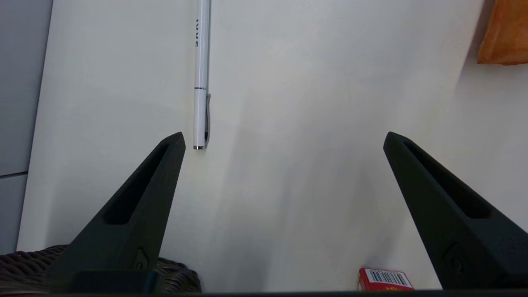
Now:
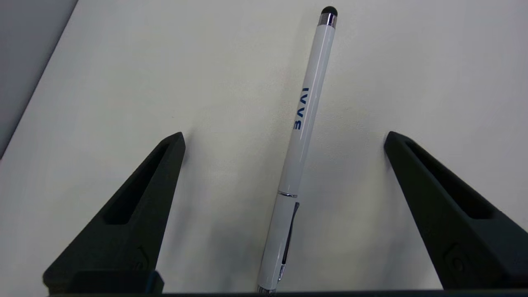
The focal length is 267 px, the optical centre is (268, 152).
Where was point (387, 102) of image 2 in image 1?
[253, 17]
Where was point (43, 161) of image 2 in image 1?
[60, 103]
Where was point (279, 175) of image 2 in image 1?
[196, 80]
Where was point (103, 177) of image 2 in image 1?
[96, 105]
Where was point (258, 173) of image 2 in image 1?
[183, 82]
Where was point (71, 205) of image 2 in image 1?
[83, 125]
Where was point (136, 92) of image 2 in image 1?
[102, 47]
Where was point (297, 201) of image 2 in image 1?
[209, 94]
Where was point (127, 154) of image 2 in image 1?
[106, 87]
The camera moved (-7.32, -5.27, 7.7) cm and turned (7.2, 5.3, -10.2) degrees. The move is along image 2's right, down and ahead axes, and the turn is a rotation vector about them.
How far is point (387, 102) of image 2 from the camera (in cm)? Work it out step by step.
Match in image 1: (253, 17)
Lens distortion: small
With the camera's turn undone = (253, 17) rotated by (-7.2, -5.3, 10.2) degrees = (250, 53)
Shift in x = 250 - 387 = -137 px
Pixels from centre = 250 - 268 = -18 px
Depth = (focal length × move right - pixels from centre × move ahead) / shift = (267 × (-7.32) - (-18) × 7.7) / (-137) = (-1954.44 - (-138.6)) / (-137) = -1815.84 / (-137) = 13.3 cm
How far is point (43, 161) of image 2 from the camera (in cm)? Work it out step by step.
Match in image 1: (60, 103)
Lens distortion: small
With the camera's turn undone = (60, 103) rotated by (-7.2, -5.3, 10.2) degrees = (33, 94)
Shift in y = 94 - 161 = -67 px
Pixels from centre = 94 - 152 = -58 px
Depth = (focal length × move down - pixels from centre × move ahead) / shift = (267 × (-5.27) - (-58) × 7.7) / (-67) = (-1407.09 - (-446.6)) / (-67) = -960.49 / (-67) = 14.3 cm
